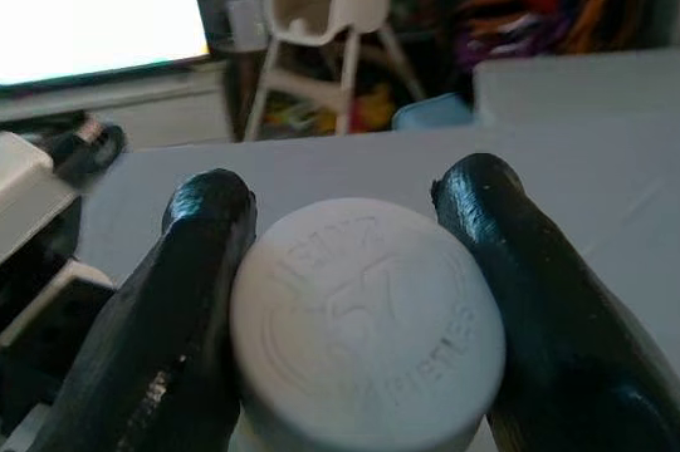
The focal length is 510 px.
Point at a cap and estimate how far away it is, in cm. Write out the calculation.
Pixel: (367, 330)
Endpoints: (231, 336), (504, 336)
Apparent span = 504 − 231 = 273 px
True span ≈ 3.6 cm
Depth = focal length × true span / apparent span = 510 × 3.6 / 273 = 6.7 cm
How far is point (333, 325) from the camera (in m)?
0.07
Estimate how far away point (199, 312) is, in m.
0.06
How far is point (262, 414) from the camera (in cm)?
6.3
